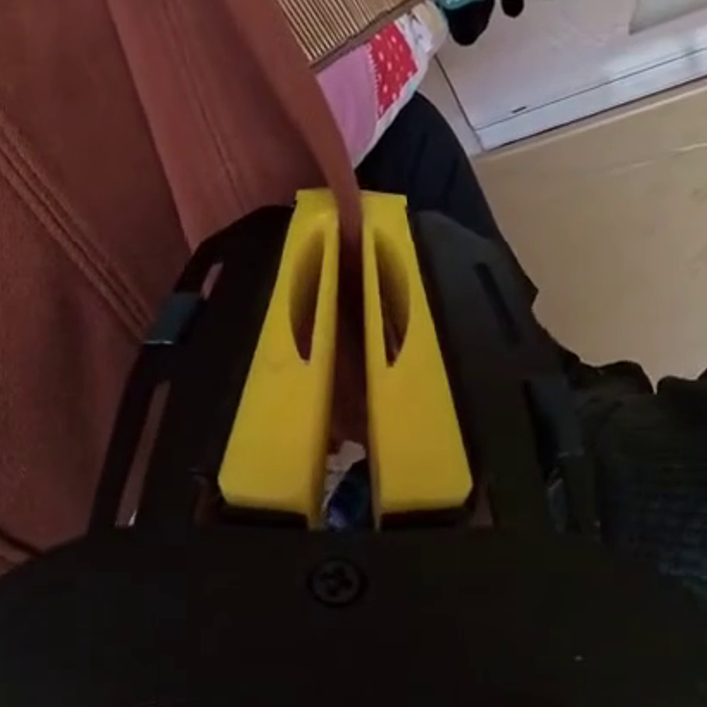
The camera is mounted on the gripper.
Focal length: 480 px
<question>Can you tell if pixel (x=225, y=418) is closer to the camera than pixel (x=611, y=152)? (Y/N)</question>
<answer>Y</answer>
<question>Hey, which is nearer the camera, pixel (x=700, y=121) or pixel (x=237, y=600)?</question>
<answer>Pixel (x=237, y=600), it seems.</answer>
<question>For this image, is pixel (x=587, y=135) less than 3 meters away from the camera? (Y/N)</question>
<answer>Y</answer>
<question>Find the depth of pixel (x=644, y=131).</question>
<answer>Roughly 1.65 meters from the viewpoint.</answer>
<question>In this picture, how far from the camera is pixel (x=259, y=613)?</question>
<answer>0.05 meters or so.</answer>
